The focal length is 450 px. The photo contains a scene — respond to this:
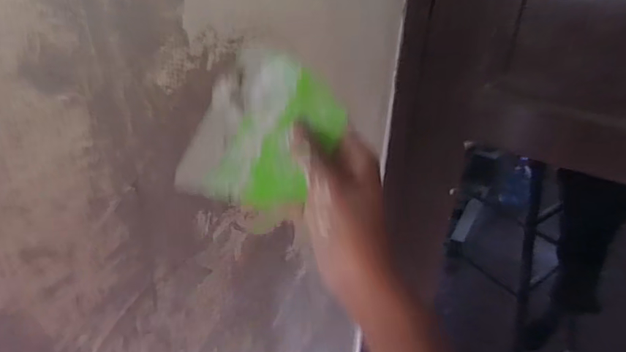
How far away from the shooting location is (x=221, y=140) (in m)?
0.344

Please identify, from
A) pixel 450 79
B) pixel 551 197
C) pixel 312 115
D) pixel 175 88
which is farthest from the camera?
pixel 551 197

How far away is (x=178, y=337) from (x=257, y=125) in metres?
0.329

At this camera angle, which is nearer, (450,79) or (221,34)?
(221,34)

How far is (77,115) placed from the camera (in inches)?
13.11

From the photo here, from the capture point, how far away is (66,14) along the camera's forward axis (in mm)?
302

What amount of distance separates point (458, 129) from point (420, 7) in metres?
0.242

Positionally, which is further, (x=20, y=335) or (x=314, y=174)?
(x=20, y=335)

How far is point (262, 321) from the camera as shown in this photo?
2.371ft

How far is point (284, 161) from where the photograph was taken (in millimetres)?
330

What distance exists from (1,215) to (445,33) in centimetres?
72.0

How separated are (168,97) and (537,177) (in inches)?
66.06

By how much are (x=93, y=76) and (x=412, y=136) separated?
697mm

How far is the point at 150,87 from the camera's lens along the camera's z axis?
0.383m

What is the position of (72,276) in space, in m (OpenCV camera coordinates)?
(-0.197, 0.082, 0.370)

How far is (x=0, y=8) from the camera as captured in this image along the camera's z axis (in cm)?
26.6

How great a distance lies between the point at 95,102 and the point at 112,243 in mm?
129

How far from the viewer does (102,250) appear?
1.285 ft

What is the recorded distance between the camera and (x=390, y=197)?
3.288 ft

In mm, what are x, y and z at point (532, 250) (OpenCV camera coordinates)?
(921, 314, 1895)

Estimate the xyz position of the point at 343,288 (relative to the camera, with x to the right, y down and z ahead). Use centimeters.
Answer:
(2.0, 7.4, 29.6)

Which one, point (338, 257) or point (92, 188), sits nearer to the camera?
point (338, 257)

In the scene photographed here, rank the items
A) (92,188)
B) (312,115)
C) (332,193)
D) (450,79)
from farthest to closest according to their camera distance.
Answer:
(450,79) > (92,188) > (312,115) > (332,193)
